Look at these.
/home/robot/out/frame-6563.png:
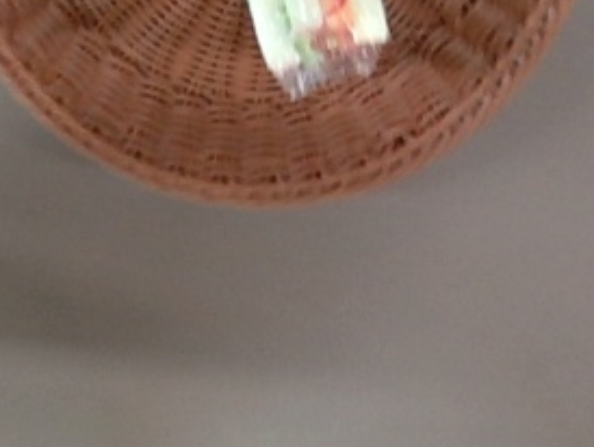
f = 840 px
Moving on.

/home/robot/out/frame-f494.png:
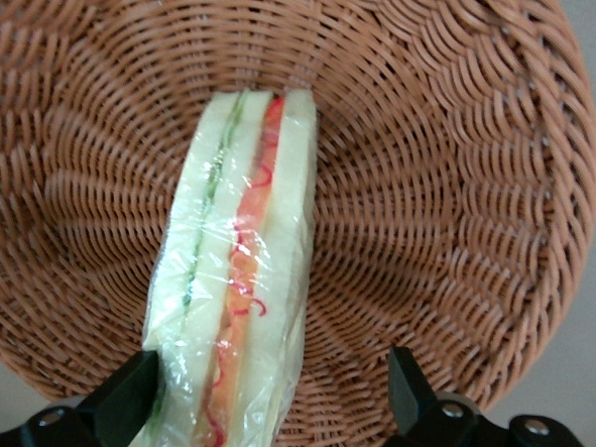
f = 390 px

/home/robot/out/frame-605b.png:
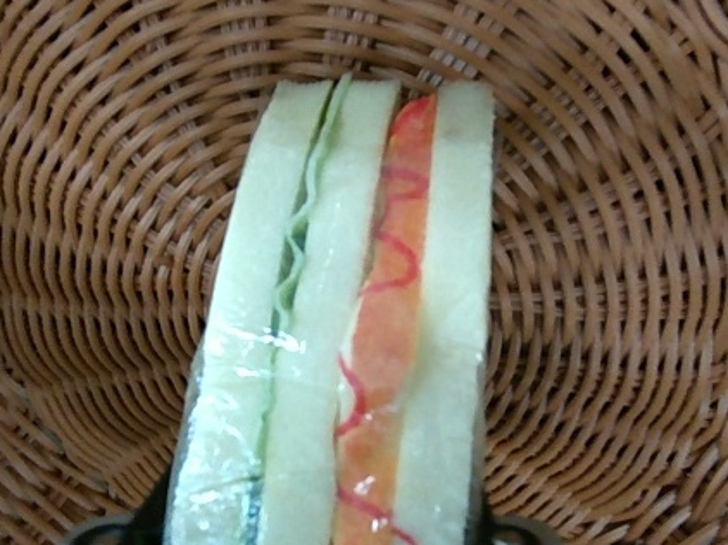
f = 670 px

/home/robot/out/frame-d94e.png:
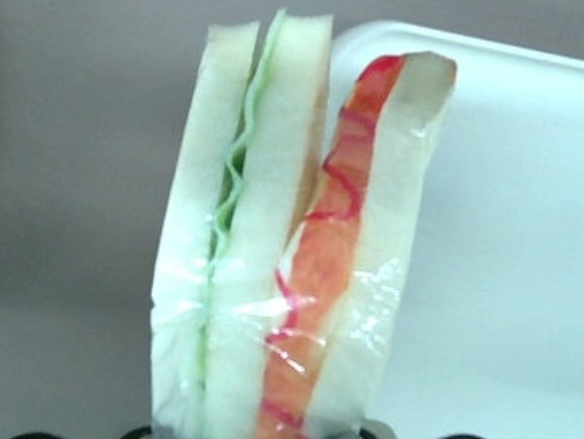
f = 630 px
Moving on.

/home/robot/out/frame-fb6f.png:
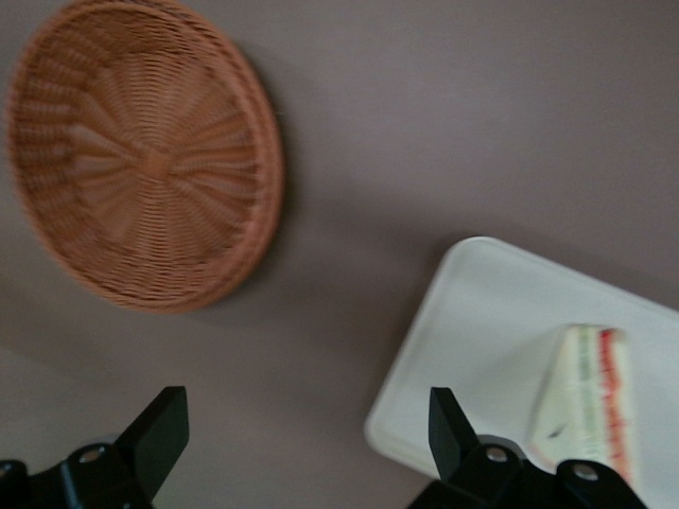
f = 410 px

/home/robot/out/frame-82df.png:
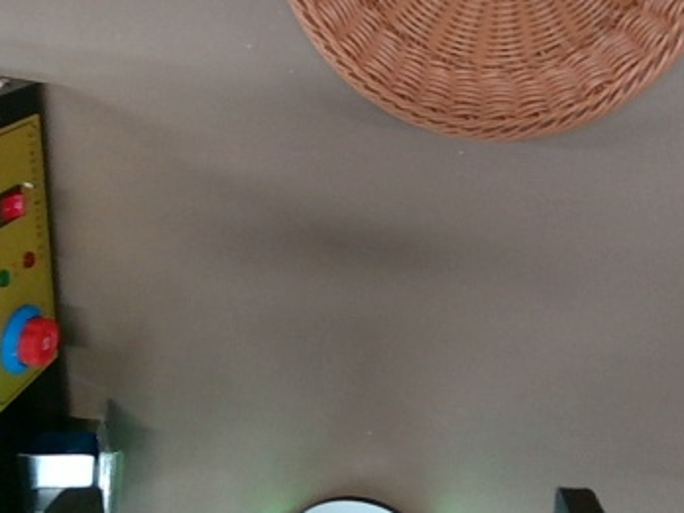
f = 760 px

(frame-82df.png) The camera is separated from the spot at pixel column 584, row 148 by 55.4 centimetres.
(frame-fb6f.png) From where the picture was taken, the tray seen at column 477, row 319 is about 40.7 centimetres away.
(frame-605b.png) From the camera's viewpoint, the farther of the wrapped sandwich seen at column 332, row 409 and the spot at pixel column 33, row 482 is the spot at pixel column 33, row 482.
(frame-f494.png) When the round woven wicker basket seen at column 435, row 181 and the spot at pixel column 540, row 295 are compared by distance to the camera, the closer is the spot at pixel column 540, row 295.
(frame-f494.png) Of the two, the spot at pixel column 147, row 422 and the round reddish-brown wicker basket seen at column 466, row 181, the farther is the round reddish-brown wicker basket seen at column 466, row 181.
